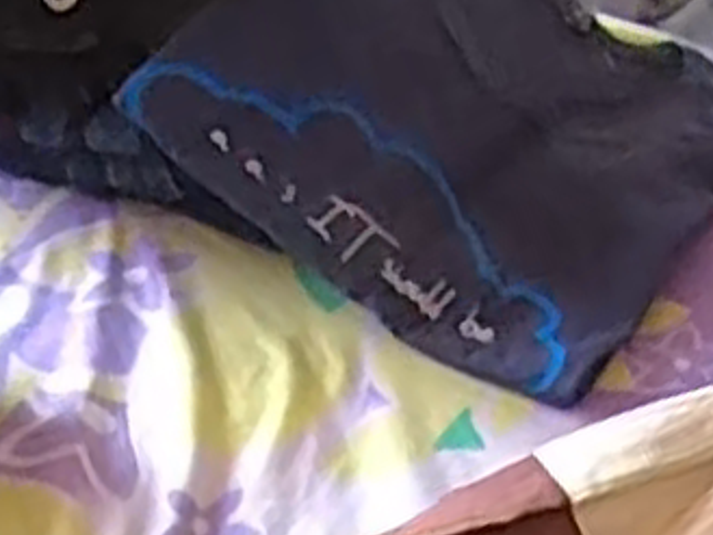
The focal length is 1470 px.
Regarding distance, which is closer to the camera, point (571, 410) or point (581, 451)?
point (581, 451)

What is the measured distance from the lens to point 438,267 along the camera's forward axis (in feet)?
2.160

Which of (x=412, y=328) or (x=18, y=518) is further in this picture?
(x=412, y=328)

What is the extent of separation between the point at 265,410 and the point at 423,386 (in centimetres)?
6.8

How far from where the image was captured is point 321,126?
67.3cm

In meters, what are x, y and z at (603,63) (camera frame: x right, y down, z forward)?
(0.129, -0.106, 0.764)

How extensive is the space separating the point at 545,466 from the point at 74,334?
0.835 ft

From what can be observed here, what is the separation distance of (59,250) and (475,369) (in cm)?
20.1

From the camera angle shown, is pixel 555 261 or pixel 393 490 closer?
pixel 393 490

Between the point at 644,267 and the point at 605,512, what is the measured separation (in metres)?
0.236

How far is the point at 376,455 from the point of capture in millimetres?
601

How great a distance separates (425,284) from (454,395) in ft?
0.180

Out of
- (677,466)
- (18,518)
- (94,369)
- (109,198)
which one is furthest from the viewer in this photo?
(109,198)

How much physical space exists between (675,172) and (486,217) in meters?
0.107

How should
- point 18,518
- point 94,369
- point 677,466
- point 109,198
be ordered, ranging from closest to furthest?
point 677,466, point 18,518, point 94,369, point 109,198

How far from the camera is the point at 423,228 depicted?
66.6 centimetres

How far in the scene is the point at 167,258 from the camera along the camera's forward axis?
26.68 inches

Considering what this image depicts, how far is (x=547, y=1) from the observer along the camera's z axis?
773mm

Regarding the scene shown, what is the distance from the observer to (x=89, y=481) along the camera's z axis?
58.1cm

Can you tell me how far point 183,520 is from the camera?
56.9 cm

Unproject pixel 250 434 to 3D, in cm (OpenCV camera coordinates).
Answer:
(-4.3, 6.8, 60.3)

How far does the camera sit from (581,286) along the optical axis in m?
0.666

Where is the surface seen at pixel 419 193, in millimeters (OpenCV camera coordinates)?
(29, -34, 676)
